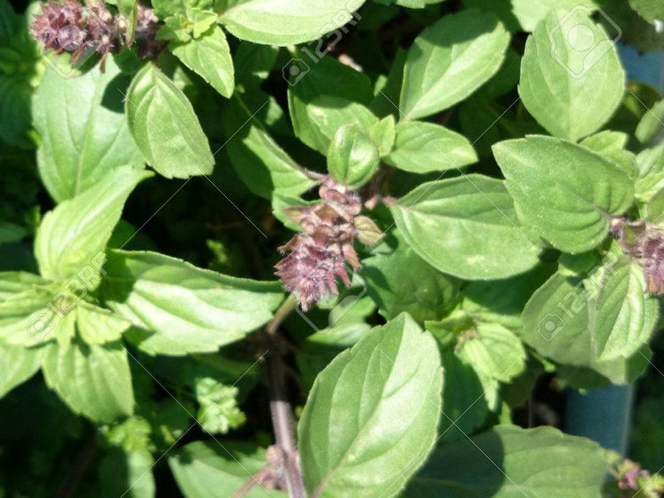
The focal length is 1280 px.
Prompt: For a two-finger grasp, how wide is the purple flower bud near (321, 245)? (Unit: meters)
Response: 0.020 m

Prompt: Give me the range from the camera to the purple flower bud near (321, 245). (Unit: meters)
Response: 0.382 m

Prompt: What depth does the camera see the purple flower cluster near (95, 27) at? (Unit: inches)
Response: 15.0 in

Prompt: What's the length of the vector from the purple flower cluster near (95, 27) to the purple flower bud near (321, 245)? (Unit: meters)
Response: 0.094 m

